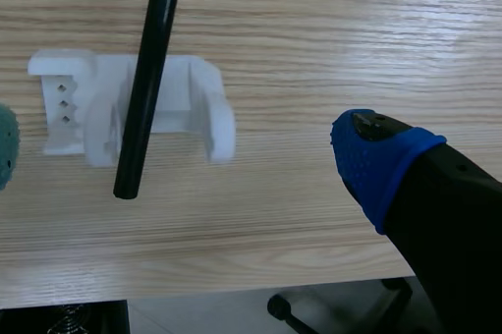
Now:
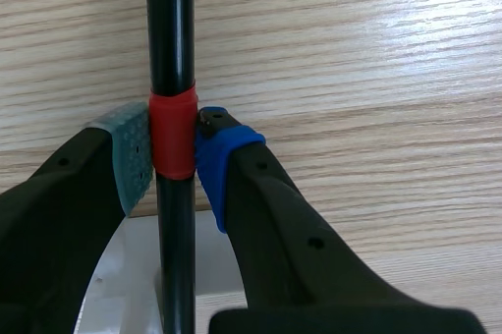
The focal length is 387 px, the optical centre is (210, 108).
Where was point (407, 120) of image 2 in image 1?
out of view
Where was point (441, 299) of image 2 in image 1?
hidden
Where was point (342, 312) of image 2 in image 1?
on the gripper
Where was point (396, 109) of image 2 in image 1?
out of view
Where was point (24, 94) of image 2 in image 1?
out of view
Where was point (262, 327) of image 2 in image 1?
on the gripper
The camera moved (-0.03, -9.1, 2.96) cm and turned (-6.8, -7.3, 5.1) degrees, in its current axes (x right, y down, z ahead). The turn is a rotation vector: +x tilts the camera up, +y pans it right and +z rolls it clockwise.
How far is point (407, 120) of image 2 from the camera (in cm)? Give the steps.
Same point in image 1: out of view, so can't triangulate
Depth ≈ 14.4 cm
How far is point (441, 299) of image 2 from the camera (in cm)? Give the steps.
Same point in image 1: hidden, so can't triangulate
Depth ≈ 20.1 cm
